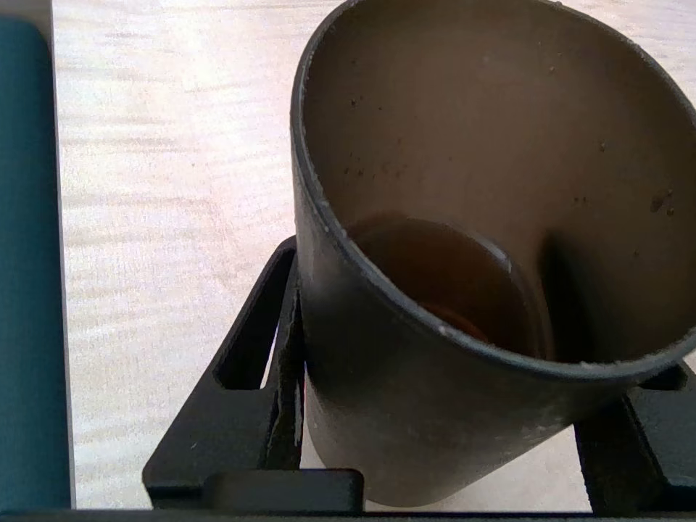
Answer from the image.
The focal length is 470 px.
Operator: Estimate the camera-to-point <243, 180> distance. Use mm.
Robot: 208
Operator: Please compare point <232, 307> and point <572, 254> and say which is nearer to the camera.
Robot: point <572, 254>
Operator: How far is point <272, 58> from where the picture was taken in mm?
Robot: 272
